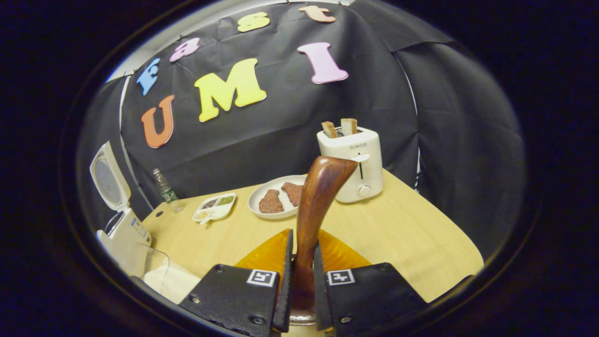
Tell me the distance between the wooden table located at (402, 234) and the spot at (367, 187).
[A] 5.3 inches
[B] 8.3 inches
[A] 5.3 inches
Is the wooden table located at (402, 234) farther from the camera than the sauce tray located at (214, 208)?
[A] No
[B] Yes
[A] No
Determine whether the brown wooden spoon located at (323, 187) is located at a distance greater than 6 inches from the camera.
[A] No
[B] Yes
[A] No
